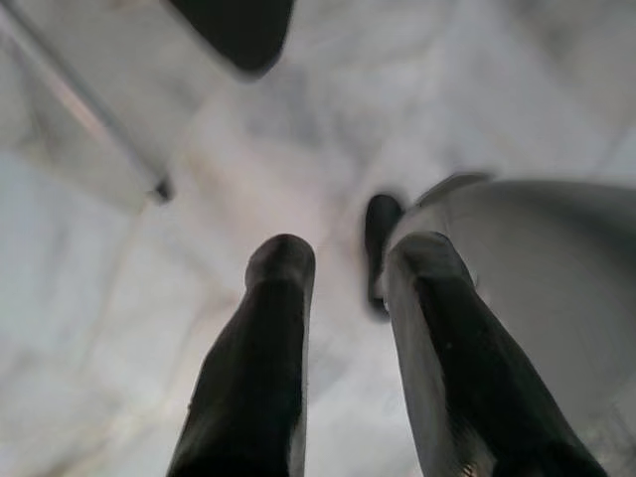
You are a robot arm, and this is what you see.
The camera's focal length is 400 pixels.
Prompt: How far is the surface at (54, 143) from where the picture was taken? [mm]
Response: Around 565 mm.

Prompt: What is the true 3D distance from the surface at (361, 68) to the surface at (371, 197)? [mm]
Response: Around 182 mm.

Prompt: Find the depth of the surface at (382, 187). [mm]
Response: Around 576 mm.

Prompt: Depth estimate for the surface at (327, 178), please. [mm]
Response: Around 579 mm.

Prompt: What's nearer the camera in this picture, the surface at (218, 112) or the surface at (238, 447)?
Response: The surface at (238, 447).

